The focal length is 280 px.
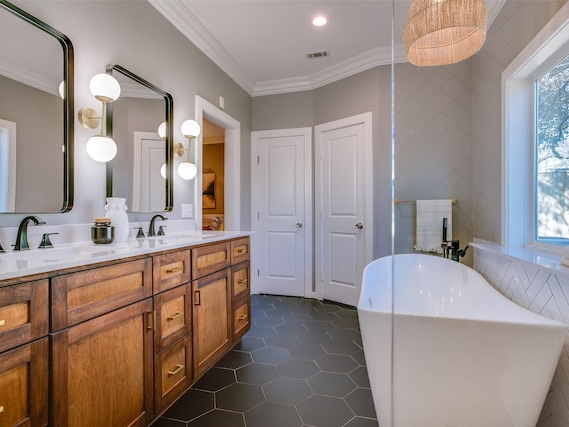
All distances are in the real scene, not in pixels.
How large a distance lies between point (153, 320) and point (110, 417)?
37 cm

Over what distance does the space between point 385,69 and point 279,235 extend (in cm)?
210

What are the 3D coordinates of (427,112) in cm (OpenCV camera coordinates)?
(113, -79, 220)

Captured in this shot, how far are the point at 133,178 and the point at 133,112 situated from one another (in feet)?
1.39

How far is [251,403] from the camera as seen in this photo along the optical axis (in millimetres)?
1548

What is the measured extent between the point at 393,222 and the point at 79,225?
2.20m

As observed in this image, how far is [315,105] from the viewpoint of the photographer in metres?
3.34

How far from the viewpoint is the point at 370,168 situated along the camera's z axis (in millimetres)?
2677

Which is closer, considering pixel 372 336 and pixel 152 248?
pixel 372 336

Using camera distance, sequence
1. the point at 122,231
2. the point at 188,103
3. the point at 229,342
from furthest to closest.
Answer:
the point at 188,103
the point at 229,342
the point at 122,231

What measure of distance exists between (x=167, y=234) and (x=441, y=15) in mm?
2082

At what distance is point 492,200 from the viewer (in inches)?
77.1

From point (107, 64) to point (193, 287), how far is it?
1367 millimetres

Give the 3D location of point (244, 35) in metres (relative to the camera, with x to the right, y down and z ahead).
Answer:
(-0.35, -1.57, 2.52)

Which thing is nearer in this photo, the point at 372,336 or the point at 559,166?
the point at 372,336

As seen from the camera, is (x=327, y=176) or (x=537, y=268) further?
(x=327, y=176)

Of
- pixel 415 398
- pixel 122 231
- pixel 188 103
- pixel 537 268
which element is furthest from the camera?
pixel 188 103

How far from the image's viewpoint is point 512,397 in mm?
983

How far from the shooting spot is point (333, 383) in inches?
67.4

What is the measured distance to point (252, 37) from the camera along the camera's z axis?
2.56 meters

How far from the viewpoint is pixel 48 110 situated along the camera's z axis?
136 centimetres

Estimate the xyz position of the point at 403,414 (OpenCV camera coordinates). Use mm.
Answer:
(455, 767, 1072)

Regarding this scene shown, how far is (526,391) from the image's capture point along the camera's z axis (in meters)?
0.98
